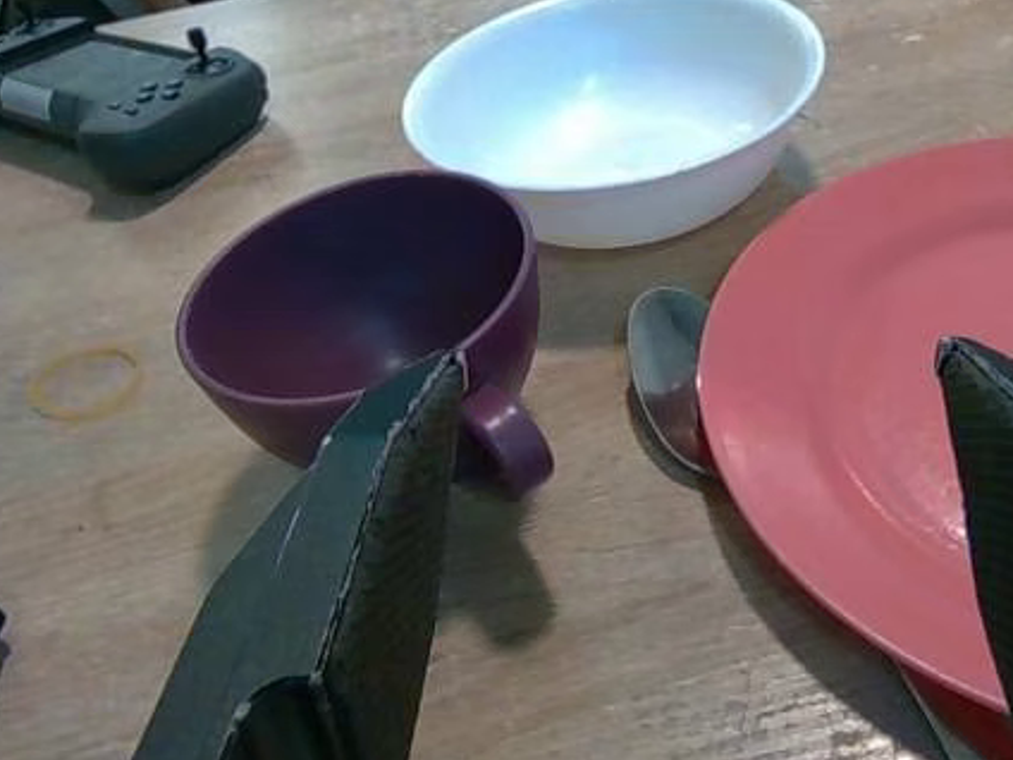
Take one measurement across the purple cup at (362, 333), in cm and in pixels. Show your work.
Real span ≈ 9.4 cm
Edges: (177, 333), (536, 333)
Span in pixels = 536 - 177 = 359 px
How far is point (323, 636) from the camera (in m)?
0.067
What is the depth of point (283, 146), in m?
0.475
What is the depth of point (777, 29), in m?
0.388
